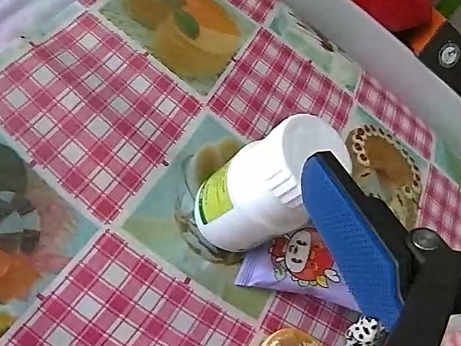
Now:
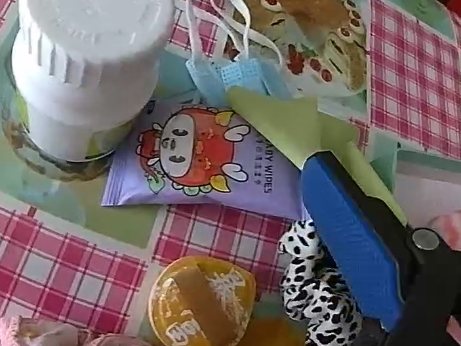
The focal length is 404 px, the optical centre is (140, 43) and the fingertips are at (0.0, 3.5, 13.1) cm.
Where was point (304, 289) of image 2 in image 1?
out of view
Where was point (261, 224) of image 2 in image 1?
[330, 317]
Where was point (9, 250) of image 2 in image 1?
[165, 305]
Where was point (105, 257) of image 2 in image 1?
[231, 321]
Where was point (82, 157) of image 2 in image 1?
[238, 248]
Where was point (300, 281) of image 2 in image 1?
out of view
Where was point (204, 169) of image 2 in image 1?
[313, 270]
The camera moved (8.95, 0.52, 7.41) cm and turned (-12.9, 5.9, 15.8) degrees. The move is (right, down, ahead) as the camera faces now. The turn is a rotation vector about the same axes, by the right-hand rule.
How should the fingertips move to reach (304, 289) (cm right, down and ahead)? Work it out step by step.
Same point in image 1: out of view, so can't triangulate
Depth by eye: about 14.9 cm
Right of the camera: about 7.5 cm
Down from the camera: about 11.3 cm
From the fingertips = (right, down, depth) - fingertips = (7.5, 11.3, 14.9) - (0.0, 3.5, 13.1) = (7.5, 7.8, 1.8) cm
If I closed now, would that point be between the fingertips? no
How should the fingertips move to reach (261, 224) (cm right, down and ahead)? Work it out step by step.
Same point in image 1: (330, 317)
Lens distortion: too large to triangulate
Depth by eye: about 19.5 cm
Right of the camera: about 6.5 cm
Down from the camera: about 9.8 cm
From the fingertips = (right, down, depth) - fingertips = (6.5, 9.8, 19.5) - (0.0, 3.5, 13.1) = (6.5, 6.3, 6.4) cm
If I closed now, would that point be between the fingertips? no
